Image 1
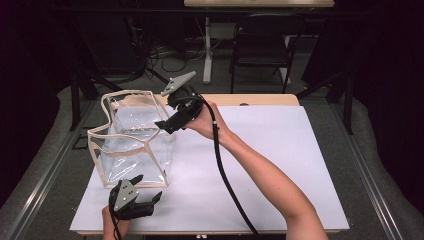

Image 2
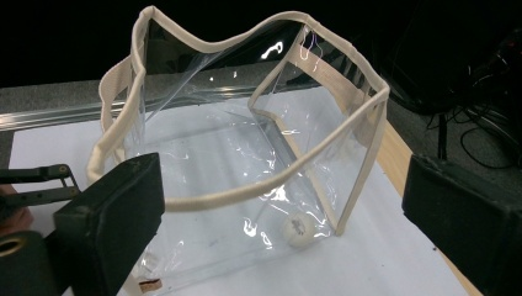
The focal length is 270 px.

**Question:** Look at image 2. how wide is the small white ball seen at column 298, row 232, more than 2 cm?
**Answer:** yes

